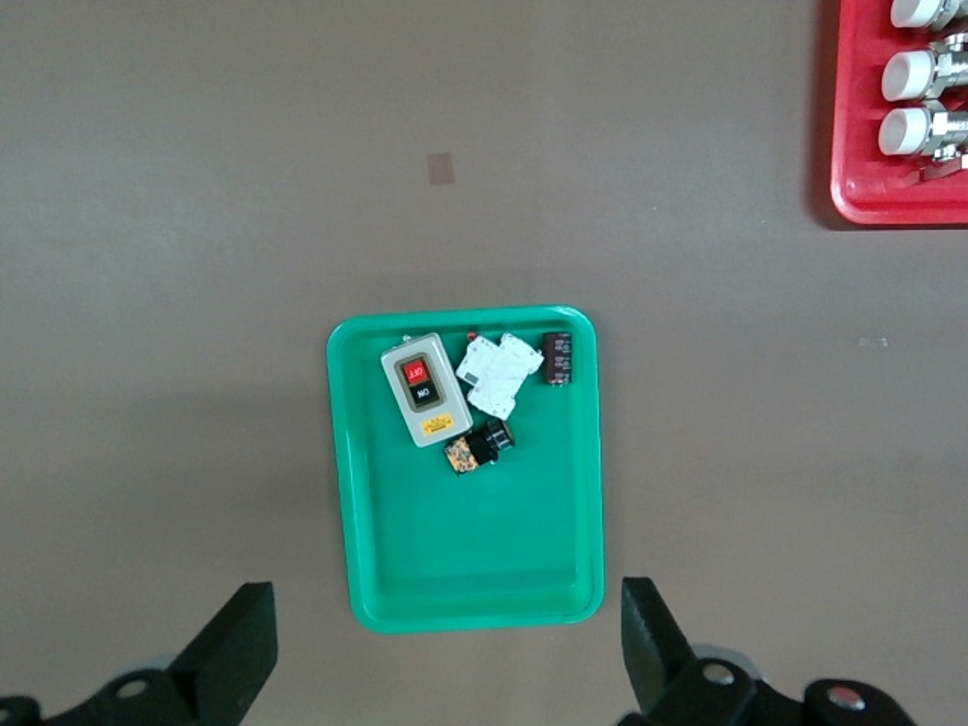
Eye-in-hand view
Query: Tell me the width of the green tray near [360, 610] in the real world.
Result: approx. 10.4 in
